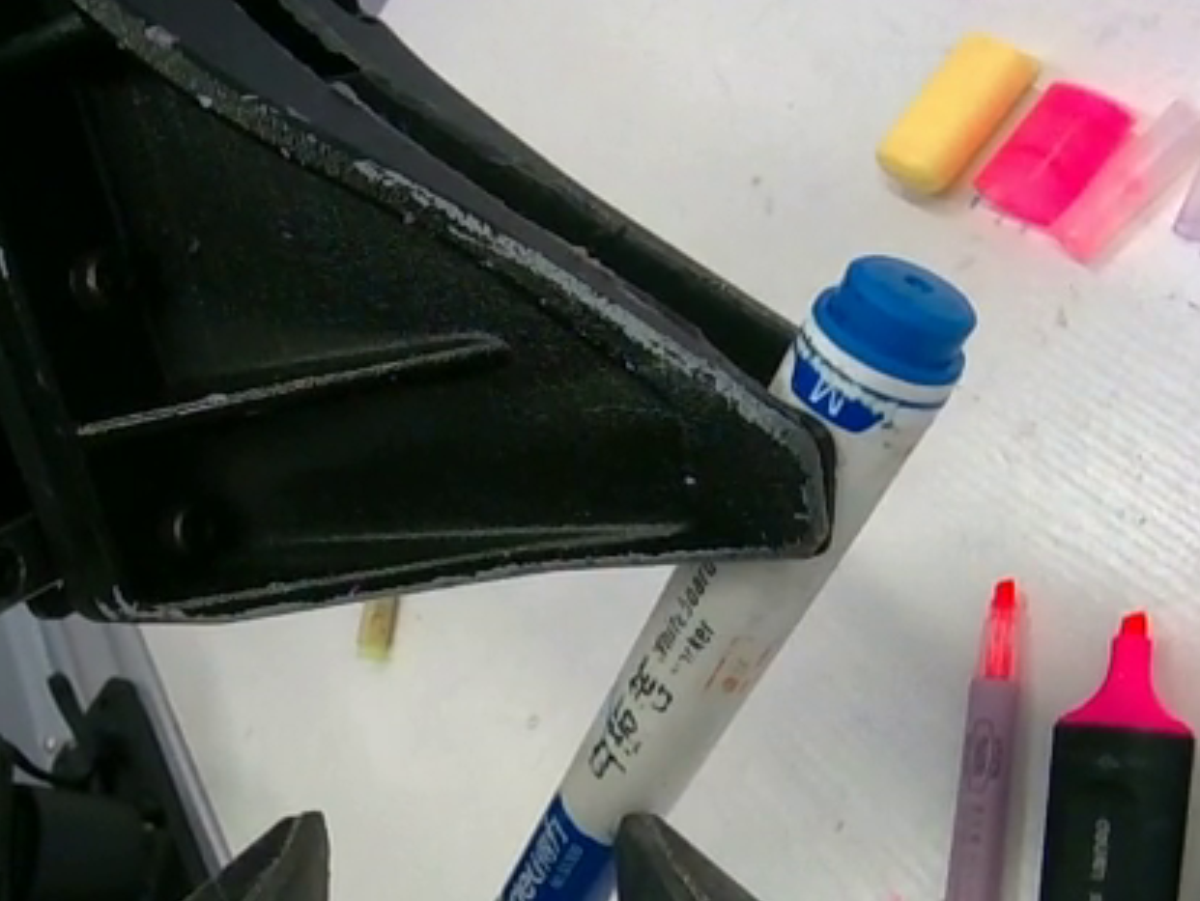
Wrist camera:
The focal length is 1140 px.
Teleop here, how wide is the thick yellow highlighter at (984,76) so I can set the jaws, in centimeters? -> 2.2 centimeters.
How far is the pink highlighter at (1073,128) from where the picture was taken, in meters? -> 0.282 meters.
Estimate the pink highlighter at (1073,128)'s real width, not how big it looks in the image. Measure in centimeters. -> 2.3 centimeters.
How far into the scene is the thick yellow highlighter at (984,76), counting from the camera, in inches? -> 11.9 inches.
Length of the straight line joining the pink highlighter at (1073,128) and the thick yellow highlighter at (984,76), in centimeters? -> 3.2 centimeters.
